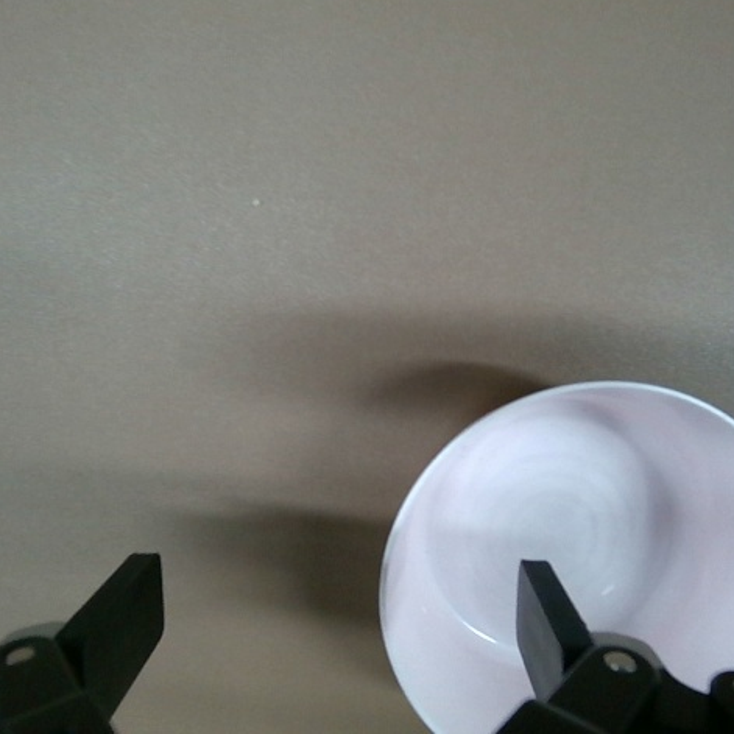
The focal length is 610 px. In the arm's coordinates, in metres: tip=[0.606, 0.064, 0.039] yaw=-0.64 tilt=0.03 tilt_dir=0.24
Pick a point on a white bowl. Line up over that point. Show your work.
White bowl: pixel (666, 519)
Going straight down, the gripper lands at: (346, 540)
Offset right in the image ≈ 0.105 m
Offset up in the image ≈ 0.007 m
Image right, in the arm's axes = (cos(yaw), sin(yaw)) = (cos(-0.64), sin(-0.64)) = (0.802, -0.597)
Image up, in the arm's axes = (-sin(yaw), cos(yaw)) = (0.597, 0.802)
Move = offset right * image right + offset up * image up = 0.105 * (0.802, -0.597) + 0.007 * (0.597, 0.802) = (0.088, -0.057) m
New position = tip + move = (0.606, 0.064) + (0.088, -0.057) = (0.694, 0.007) m
Distance to move = sqrt(0.088^2 + (-0.057)^2) = 0.105 m
Already lined up (within 0.02 m)? 0.105 >= 0.02, so no
